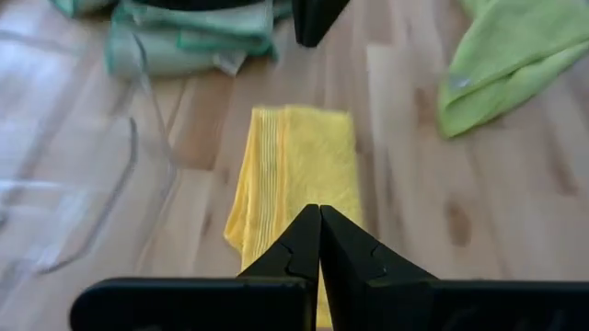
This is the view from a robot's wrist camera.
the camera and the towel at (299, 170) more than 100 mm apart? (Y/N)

Y

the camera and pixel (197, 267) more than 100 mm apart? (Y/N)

Y

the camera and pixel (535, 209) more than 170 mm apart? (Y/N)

Y

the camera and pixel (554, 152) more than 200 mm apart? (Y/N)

Y

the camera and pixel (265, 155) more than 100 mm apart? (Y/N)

Y

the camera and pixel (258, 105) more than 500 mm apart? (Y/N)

N

